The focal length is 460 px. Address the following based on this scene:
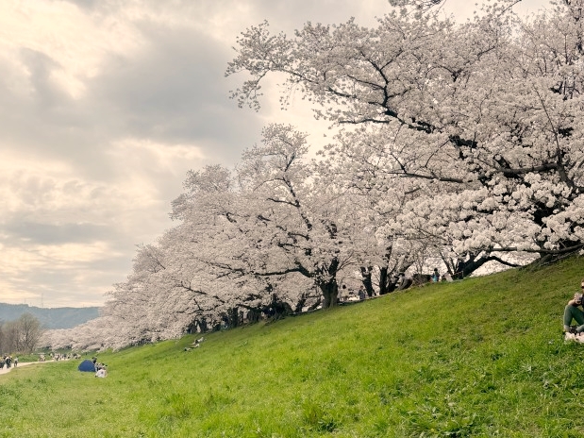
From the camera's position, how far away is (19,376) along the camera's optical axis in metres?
41.7

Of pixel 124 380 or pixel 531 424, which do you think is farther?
pixel 124 380

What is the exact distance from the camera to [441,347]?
14782 mm

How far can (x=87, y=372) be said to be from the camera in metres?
42.3

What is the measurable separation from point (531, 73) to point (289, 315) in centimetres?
2634

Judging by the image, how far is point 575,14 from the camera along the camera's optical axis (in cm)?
2107

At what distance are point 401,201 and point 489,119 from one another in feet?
15.7

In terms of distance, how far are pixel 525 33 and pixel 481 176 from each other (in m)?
12.5

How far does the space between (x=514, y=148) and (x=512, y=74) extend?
7706mm

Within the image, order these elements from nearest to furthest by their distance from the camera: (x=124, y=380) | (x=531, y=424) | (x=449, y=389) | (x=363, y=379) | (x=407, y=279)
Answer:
(x=531, y=424) < (x=449, y=389) < (x=363, y=379) < (x=124, y=380) < (x=407, y=279)

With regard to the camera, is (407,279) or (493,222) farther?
(407,279)

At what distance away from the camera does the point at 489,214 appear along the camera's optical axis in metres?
15.2

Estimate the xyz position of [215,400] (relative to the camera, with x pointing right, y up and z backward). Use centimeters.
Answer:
(-260, -619, -1567)

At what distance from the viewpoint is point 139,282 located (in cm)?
7479

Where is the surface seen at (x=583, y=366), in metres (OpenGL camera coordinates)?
(6.55, -3.32, -10.24)

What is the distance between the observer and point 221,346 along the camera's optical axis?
34.5 metres

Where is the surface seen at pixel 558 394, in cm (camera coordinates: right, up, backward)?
(557, -367, -955)

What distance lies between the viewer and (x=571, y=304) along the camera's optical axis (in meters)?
12.3

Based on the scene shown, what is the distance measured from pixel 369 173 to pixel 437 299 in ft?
30.2

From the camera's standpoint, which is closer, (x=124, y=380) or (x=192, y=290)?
(x=124, y=380)

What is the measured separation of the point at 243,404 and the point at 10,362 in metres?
64.8

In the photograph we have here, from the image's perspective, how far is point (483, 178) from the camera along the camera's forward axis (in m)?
16.6

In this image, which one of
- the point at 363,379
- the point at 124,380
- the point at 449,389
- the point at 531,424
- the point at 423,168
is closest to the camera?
the point at 531,424
